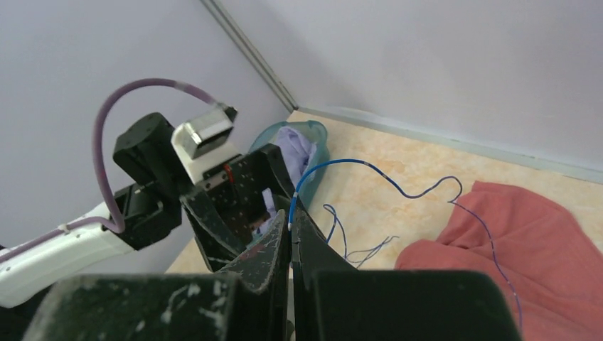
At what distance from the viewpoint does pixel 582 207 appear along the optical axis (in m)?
0.468

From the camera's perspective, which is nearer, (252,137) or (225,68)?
(225,68)

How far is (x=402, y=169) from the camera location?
26.70 inches

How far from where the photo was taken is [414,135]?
28.31 inches

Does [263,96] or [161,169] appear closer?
[161,169]

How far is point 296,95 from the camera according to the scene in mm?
1023

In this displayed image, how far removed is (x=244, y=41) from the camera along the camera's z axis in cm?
89.2

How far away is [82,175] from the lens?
751 millimetres

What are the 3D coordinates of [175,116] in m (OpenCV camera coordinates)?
(-0.348, -0.156, 0.849)

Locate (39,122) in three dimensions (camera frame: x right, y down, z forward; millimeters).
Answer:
(-578, -110, 670)

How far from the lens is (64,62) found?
0.667 meters

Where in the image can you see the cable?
[335,161]

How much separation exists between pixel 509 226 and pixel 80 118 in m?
0.911

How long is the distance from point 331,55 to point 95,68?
54.7 cm

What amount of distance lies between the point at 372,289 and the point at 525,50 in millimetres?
524

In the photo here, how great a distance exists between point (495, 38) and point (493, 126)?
0.197 metres

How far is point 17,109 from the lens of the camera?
0.642 meters

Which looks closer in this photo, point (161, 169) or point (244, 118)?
point (161, 169)
